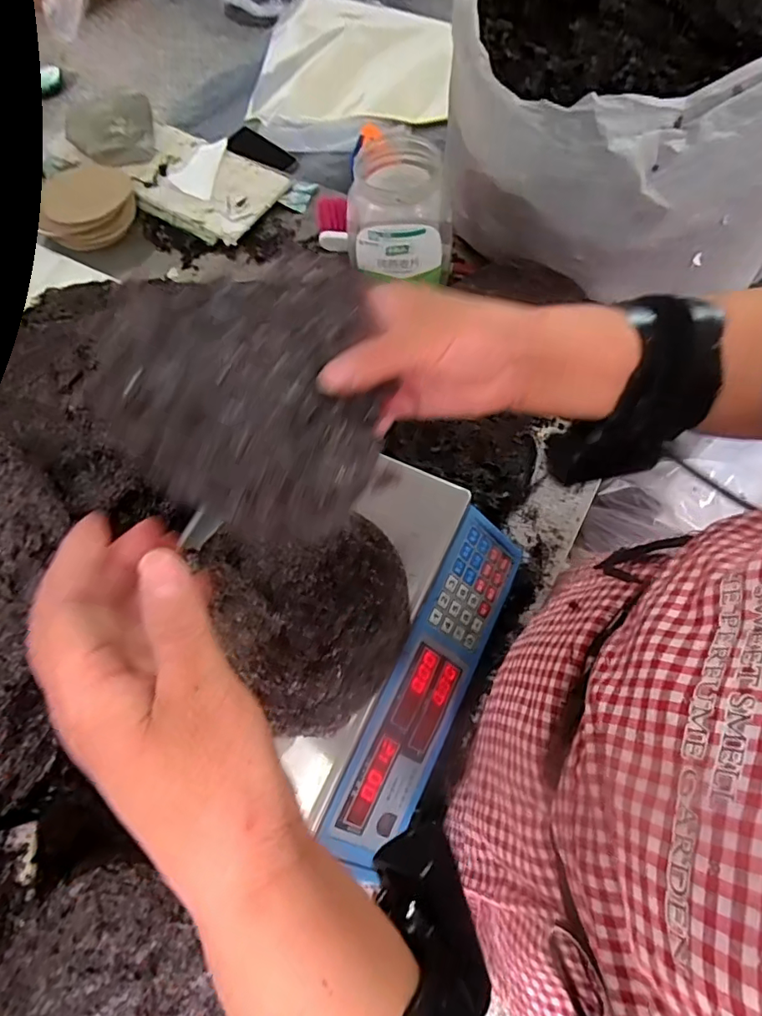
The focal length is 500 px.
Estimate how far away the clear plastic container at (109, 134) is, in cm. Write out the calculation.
Endpoints: (64, 129), (154, 129)
True span ≈ 16.4 cm
Span in the image = 154 - 64 = 90 px
Distance from the camera = focal length × true span / span in the image = 500 × 16.4 / 90 = 91.1 cm
